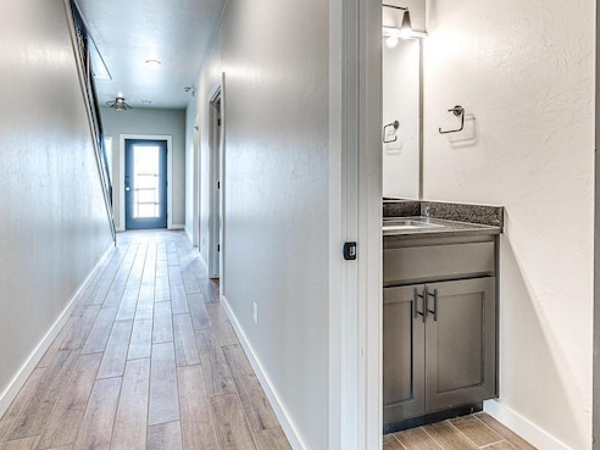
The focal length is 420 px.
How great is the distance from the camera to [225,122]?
11.1ft

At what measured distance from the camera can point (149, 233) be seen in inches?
330

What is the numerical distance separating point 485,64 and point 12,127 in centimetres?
240

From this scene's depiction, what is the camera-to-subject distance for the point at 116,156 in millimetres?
8469

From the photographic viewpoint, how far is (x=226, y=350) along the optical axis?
2755 millimetres

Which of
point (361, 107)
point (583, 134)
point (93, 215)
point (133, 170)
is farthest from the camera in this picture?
point (133, 170)

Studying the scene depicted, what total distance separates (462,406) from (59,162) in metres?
3.02

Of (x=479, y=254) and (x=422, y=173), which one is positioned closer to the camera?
(x=479, y=254)

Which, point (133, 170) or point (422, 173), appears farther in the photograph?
point (133, 170)

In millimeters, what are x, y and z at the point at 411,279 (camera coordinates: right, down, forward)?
(488, 237, 1841)

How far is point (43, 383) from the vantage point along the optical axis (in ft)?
7.52

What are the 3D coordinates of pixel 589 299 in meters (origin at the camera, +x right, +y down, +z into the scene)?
(1.10, 0.28, 1.60)

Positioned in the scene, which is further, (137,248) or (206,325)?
(137,248)

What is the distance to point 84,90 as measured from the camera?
392 cm

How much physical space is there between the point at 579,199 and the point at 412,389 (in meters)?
1.05

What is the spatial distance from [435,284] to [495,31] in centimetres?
124

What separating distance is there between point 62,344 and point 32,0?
2184 mm

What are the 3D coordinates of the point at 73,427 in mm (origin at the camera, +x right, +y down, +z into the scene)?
(-1002, 892, 1892)

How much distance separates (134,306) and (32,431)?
1.80m

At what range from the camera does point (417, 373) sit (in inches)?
74.2

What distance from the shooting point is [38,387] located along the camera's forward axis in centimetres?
225

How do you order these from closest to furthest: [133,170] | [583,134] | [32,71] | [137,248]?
1. [583,134]
2. [32,71]
3. [137,248]
4. [133,170]

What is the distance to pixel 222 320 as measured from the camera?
10.9 feet
